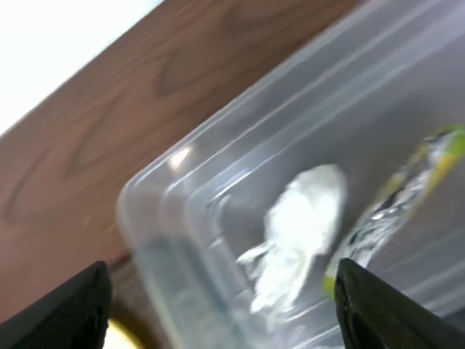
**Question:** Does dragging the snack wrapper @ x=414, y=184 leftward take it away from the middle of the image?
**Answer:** No.

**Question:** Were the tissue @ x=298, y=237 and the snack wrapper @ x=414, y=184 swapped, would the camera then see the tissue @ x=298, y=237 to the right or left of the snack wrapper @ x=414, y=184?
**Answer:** Right.

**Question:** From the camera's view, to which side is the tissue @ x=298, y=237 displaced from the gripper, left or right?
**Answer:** Right.

